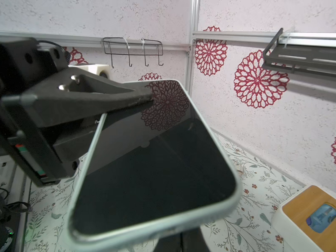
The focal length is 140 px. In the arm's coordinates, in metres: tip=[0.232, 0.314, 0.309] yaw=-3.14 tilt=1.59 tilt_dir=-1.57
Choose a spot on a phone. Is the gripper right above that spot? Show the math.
Phone: pixel (156, 174)
Spot straight below the gripper: (180, 202)
Gap right in the image ≈ -0.012 m
Gap up in the image ≈ -0.013 m, after correcting for the viewing angle (in raw pixels, the point is above the landing spot)
Image right, in the arm's axes = (cos(yaw), sin(yaw)) = (cos(-3.14), sin(-3.14)) = (-1.000, -0.002)
Image up, in the arm's axes = (-sin(yaw), cos(yaw)) = (0.002, -1.000)
Move = gap right × image right + gap up × image up = -0.012 × (-1.000, -0.002) + (-0.013) × (0.002, -1.000) = (0.012, 0.013) m
Goal = tip + move = (0.232, 0.314) + (0.012, 0.013) = (0.244, 0.327) m
Length of the move = √(0.012² + 0.013²) = 0.018 m
Lined up (within 0.02 m)? 0.018 < 0.02, so yes
